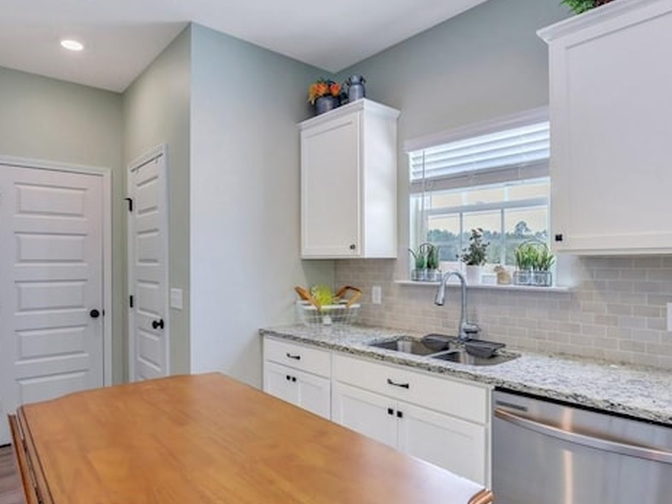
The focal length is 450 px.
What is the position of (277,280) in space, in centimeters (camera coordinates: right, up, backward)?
(-42, -20, -317)

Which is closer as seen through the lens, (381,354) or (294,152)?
(381,354)

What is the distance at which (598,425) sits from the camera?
4.87 feet

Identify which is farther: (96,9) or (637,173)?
(96,9)

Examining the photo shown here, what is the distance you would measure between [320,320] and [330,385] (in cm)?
84

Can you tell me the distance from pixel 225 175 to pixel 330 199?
2.34 feet

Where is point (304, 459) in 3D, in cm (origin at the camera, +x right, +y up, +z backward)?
(-7, -48, -102)

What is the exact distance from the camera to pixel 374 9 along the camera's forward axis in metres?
2.66

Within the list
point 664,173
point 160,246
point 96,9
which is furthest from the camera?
point 160,246

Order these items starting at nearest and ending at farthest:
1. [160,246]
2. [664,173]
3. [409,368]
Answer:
1. [664,173]
2. [409,368]
3. [160,246]

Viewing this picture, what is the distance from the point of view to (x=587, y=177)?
6.16 feet

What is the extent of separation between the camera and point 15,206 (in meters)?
3.44

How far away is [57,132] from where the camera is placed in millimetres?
3633

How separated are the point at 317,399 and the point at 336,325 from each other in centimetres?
72

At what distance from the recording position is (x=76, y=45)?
3.08m

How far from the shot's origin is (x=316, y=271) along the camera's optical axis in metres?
3.42

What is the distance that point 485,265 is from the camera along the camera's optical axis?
255cm

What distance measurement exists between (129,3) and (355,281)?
2.24m

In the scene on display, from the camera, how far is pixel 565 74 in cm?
195

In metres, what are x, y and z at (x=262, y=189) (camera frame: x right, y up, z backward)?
(-0.51, 0.44, -3.13)

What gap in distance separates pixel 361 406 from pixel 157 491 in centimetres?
155

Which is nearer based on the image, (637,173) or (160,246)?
(637,173)

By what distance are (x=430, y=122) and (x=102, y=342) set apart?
3172 mm
